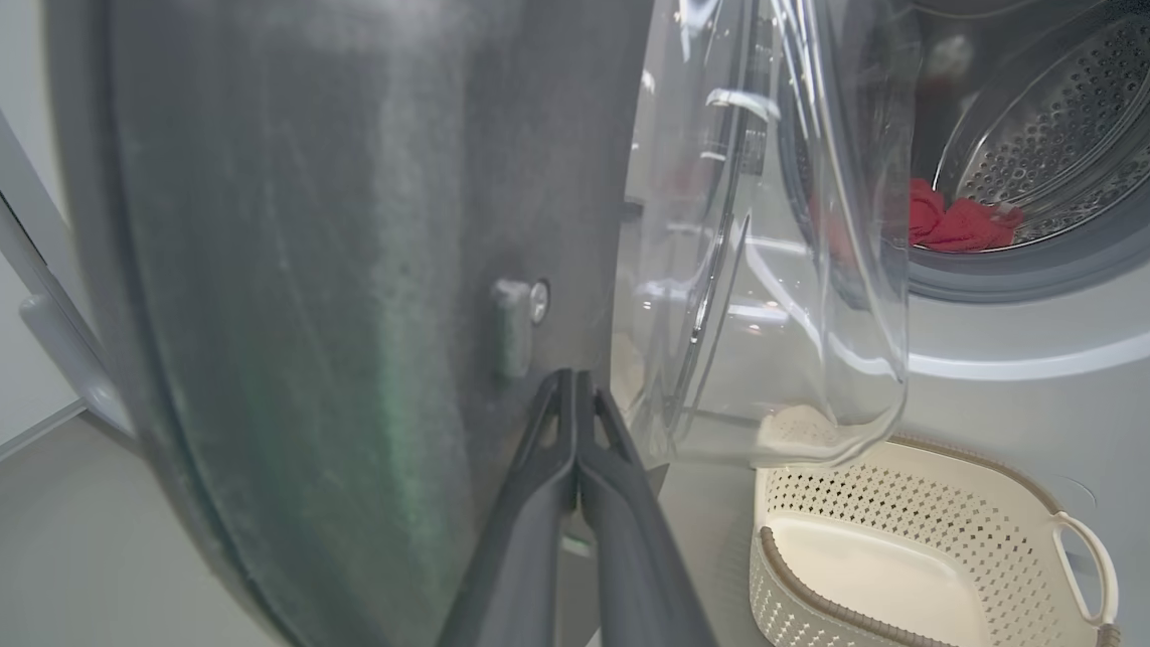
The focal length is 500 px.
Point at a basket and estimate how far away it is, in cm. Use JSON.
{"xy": [915, 580], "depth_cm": 50.6}
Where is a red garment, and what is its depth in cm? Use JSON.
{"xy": [968, 227], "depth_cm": 46.7}
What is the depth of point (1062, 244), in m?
0.41
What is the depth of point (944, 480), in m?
0.50
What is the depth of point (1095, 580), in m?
0.38
